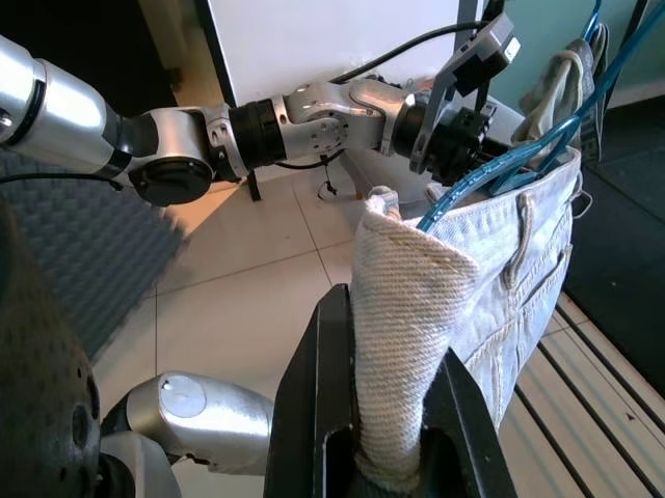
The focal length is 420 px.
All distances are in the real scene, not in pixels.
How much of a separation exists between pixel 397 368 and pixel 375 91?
36.8 cm

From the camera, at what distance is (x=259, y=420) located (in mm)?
557

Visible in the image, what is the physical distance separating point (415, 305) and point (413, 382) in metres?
0.012

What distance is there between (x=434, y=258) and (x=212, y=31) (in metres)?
1.230

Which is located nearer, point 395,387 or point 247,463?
point 395,387

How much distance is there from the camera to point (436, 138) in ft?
1.271

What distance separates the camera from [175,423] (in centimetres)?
46.8

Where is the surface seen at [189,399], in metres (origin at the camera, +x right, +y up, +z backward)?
(-0.167, -0.182, -0.494)

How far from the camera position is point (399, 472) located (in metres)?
0.067

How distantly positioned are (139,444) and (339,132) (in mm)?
356

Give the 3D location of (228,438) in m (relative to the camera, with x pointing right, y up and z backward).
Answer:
(-0.127, -0.237, -0.514)

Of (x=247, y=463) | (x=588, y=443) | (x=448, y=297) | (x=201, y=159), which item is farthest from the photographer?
(x=588, y=443)

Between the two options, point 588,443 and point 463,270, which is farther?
point 588,443

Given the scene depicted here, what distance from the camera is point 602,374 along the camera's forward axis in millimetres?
977

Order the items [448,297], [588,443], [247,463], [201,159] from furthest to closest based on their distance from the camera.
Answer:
[588,443], [247,463], [201,159], [448,297]

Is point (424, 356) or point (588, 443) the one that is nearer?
point (424, 356)

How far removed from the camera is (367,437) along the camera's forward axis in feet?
0.219

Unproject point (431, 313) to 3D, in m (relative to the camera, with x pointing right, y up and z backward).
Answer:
(0.015, -0.010, -0.062)

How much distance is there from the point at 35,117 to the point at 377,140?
0.278m

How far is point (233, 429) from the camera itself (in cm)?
52.0

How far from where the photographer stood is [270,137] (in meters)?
0.390

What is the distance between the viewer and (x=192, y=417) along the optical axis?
485mm

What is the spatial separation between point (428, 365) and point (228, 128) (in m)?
0.362
